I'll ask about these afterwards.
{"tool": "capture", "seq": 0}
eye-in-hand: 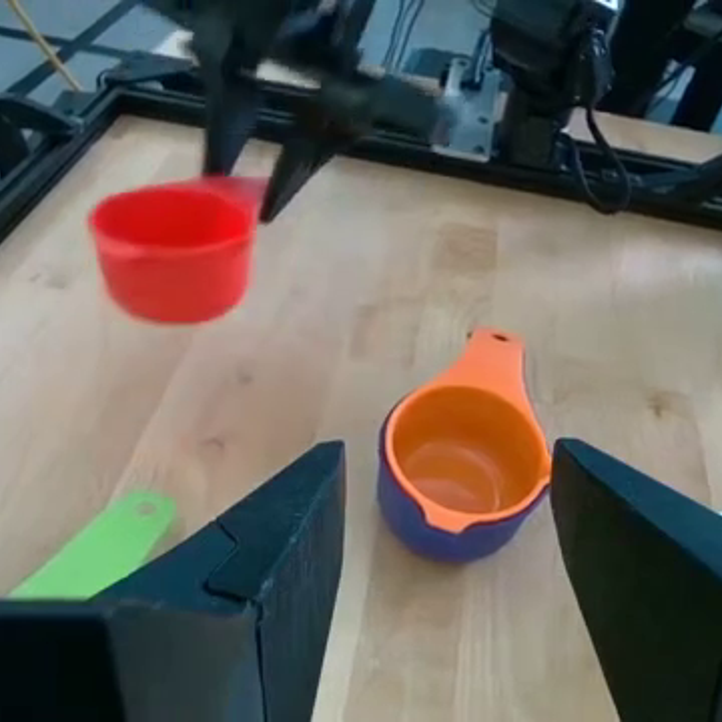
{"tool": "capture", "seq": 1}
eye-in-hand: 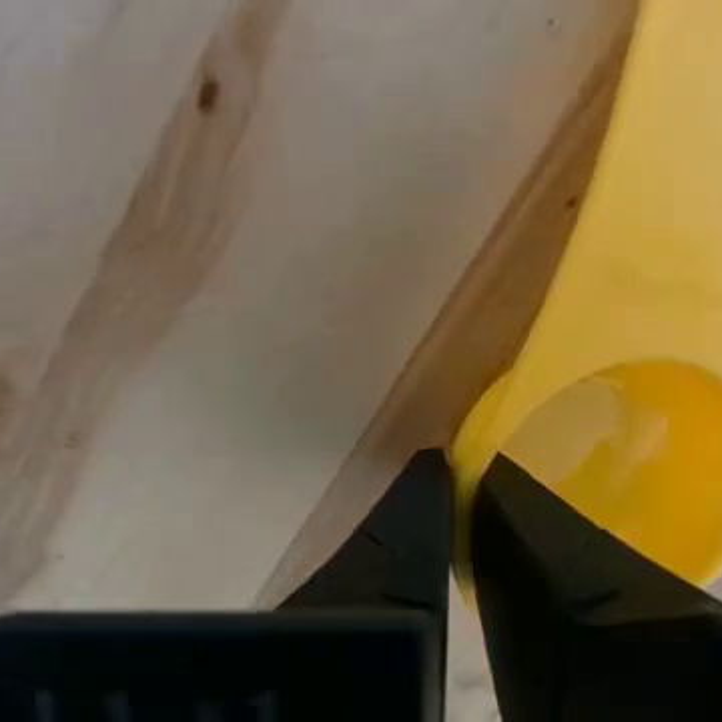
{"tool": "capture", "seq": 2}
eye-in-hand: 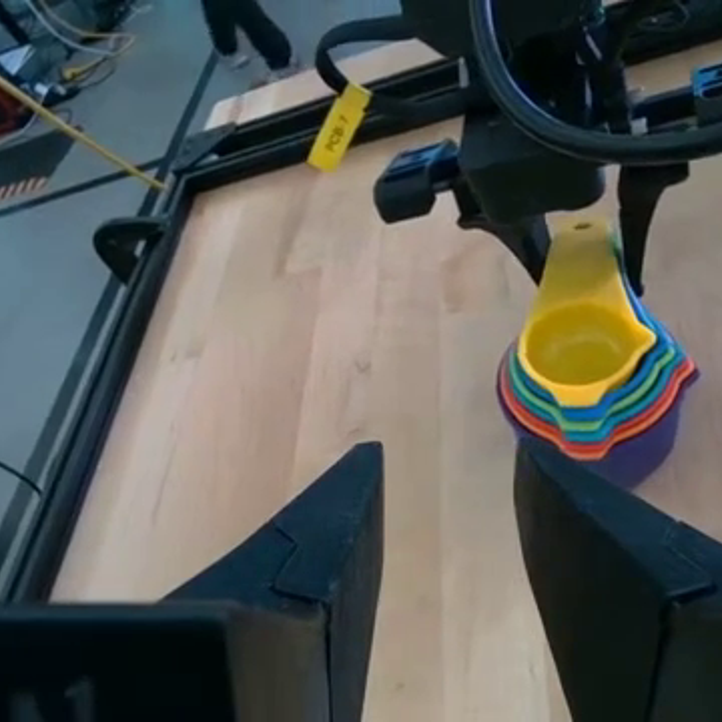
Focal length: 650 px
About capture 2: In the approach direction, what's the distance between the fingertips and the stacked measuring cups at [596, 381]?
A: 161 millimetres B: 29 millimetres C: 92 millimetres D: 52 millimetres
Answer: A
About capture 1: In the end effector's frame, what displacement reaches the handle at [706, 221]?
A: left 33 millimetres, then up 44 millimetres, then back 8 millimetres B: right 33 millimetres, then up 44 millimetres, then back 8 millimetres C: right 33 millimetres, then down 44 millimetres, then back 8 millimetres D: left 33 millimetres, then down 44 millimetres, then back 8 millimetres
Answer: B
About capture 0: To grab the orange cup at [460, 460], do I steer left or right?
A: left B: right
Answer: B
